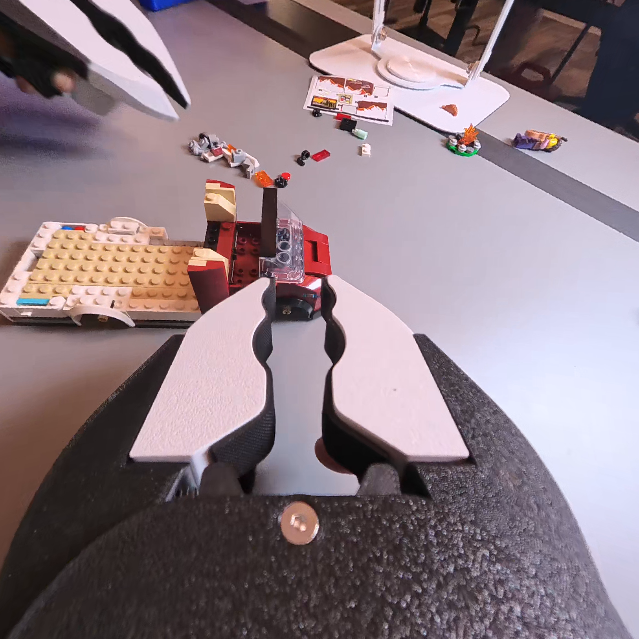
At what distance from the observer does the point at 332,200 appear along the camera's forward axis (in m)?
0.263

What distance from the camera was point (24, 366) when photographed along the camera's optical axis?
162 mm

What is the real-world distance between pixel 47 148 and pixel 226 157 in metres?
0.150

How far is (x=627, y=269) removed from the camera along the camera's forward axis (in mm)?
270

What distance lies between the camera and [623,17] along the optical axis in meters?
1.047

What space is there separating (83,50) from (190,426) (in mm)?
240

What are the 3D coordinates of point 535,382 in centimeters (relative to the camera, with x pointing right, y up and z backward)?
(13.0, -3.7, -20.5)

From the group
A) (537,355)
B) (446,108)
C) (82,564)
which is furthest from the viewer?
(446,108)

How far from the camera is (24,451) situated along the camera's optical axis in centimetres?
14.5

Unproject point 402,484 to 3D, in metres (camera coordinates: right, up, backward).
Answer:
(0.017, -0.033, -0.068)

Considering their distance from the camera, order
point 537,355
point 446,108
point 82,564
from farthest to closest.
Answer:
point 446,108, point 537,355, point 82,564

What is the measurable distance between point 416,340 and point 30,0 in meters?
0.271

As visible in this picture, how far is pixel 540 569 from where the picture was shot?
5.3 cm

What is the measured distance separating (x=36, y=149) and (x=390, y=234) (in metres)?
0.303

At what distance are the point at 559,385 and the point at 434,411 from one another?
0.589 ft

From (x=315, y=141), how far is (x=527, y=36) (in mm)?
2335

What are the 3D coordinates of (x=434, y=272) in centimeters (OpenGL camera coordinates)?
(8.4, 3.7, -23.9)

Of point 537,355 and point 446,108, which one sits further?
point 446,108

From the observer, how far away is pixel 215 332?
0.094 m

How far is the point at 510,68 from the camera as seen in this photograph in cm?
155.6

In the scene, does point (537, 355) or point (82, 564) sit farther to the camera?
point (537, 355)

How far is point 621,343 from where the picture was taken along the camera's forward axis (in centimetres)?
23.0
